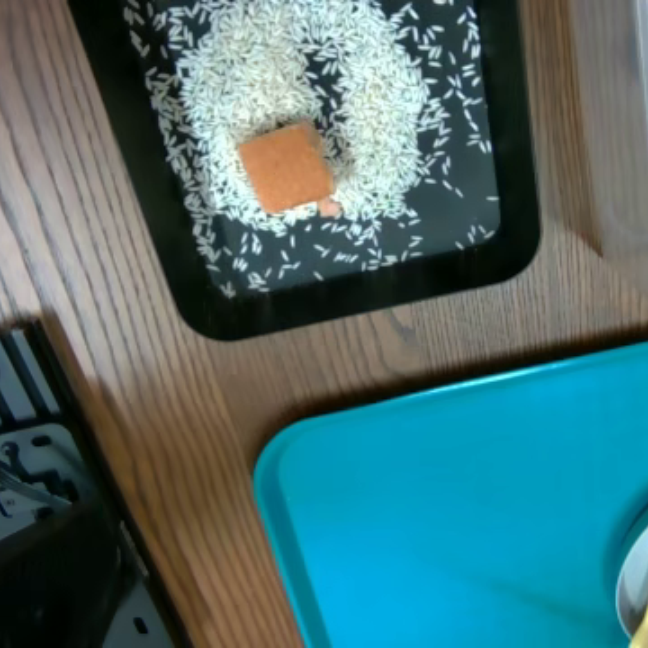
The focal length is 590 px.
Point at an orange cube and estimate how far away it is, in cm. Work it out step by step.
Pixel: (285, 162)
Edges: (275, 132), (299, 204)
Size in the image = √((299 - 275)² + (204 - 132)²) = 76 px
Actual size ≈ 3.5 cm
Depth = focal length · actual size / size in the image = 590 · 3.5 / 76 = 27.2 cm
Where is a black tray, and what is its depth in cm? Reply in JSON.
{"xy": [252, 314], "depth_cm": 32.5}
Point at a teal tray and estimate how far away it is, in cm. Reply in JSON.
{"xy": [456, 495], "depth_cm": 39.3}
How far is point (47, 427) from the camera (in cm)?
32.1
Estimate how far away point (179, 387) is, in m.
0.347
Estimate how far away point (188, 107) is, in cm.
28.9
